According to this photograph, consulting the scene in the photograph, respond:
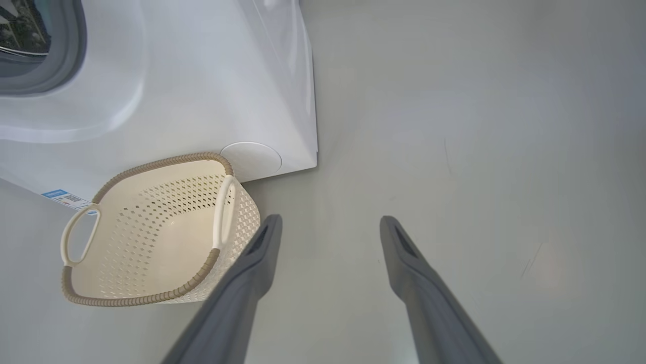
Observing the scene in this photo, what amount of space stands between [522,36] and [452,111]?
0.794 feet

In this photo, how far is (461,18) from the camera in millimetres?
553

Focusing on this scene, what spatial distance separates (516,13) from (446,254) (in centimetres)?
56.0

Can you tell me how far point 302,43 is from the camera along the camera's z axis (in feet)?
1.69

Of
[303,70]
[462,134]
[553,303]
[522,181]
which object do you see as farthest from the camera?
[303,70]

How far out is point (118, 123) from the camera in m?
0.34

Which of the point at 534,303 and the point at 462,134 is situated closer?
the point at 534,303

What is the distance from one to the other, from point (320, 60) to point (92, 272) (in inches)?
24.86

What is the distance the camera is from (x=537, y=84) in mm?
427

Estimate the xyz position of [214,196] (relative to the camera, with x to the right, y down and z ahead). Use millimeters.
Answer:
(-211, 29, 481)

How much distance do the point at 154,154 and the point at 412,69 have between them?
0.52 m

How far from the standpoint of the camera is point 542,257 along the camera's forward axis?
12.37 inches

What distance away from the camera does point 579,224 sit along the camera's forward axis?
1.042 feet

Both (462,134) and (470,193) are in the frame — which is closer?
(470,193)

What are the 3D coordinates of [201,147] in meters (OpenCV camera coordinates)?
(-0.194, -0.055, 0.395)

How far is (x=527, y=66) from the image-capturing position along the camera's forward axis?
0.45 meters

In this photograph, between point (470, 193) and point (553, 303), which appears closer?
point (553, 303)

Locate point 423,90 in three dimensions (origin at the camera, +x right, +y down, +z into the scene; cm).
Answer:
(20.2, -18.4, 49.0)

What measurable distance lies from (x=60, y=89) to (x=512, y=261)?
63.9 cm

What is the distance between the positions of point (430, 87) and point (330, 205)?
0.31 m

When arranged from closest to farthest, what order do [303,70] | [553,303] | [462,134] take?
[553,303]
[462,134]
[303,70]

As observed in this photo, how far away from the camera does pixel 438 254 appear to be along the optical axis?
0.35 metres

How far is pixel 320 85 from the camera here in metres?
0.58
